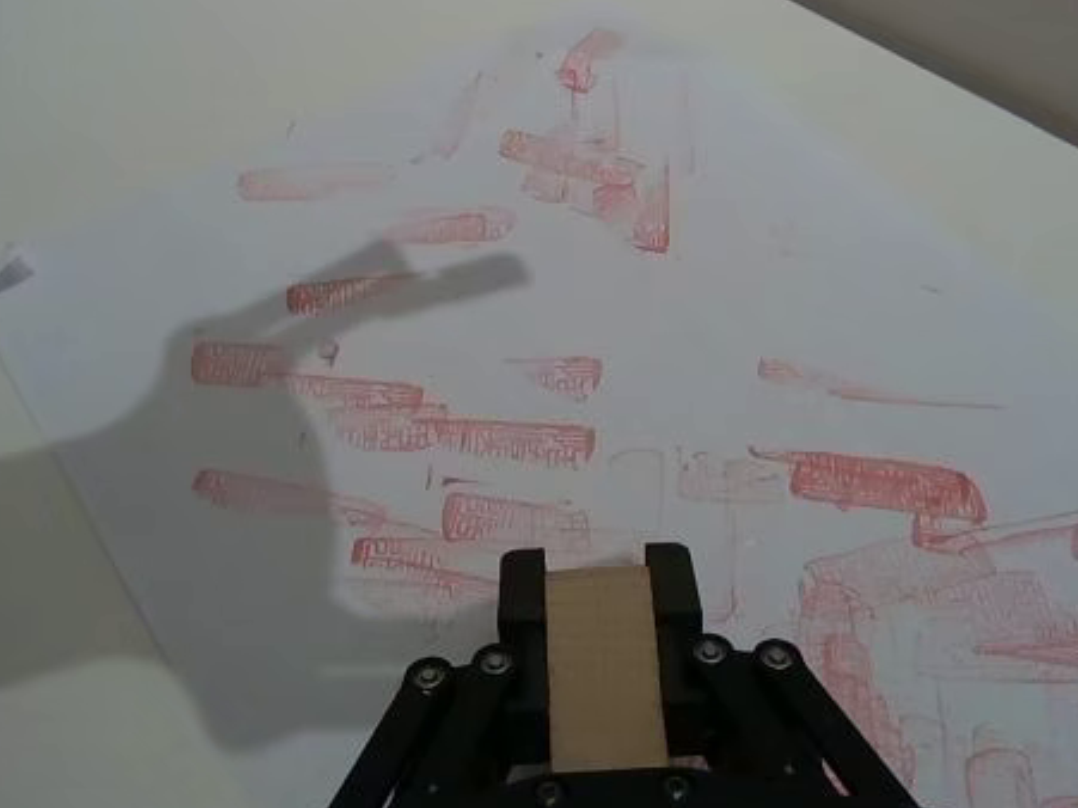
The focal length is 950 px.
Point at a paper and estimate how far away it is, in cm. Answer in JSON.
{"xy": [409, 218], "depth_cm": 25.2}
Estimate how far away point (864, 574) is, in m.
0.195
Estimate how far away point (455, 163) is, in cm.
26.5
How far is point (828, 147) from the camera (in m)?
0.271
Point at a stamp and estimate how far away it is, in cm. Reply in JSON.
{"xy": [603, 680], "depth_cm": 14.5}
